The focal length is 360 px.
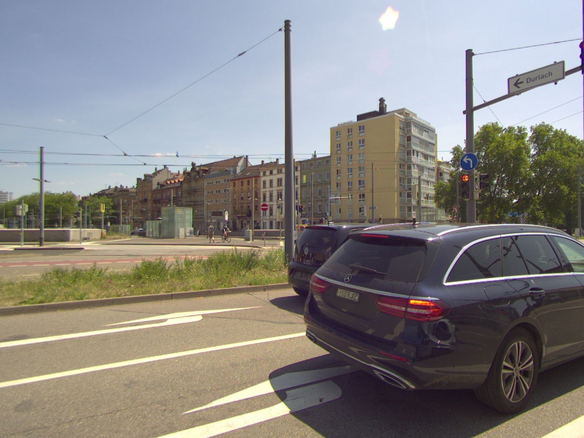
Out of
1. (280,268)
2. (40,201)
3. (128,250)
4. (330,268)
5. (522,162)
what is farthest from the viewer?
(522,162)

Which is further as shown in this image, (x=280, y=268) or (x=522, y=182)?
(x=522, y=182)

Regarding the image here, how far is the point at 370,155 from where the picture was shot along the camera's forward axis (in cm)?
7271

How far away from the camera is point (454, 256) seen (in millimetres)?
2744

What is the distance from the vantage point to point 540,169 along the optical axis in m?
69.7

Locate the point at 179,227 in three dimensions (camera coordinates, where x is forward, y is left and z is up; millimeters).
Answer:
(50715, 15432, -1109)

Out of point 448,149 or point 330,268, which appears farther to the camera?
point 448,149

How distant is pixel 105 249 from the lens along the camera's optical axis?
880 inches

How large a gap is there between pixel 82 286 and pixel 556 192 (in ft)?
233

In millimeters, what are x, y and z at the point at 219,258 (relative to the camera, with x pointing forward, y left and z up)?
(10350, 2057, -1064)

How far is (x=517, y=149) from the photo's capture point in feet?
192

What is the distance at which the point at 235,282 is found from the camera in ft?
26.7

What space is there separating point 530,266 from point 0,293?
8059 millimetres

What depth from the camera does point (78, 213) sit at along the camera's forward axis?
37.5 meters

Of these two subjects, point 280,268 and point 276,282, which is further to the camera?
point 280,268

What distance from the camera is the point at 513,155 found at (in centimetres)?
5799

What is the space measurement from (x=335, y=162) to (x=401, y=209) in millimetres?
17432

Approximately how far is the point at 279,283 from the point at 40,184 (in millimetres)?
27228

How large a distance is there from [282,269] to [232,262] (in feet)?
4.61

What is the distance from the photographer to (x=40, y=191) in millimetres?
27719

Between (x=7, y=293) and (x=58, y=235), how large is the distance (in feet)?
127

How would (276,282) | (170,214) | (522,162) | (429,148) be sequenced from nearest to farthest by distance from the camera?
(276,282) → (170,214) → (522,162) → (429,148)

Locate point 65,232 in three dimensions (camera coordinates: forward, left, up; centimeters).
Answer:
(4023, 2453, -145)
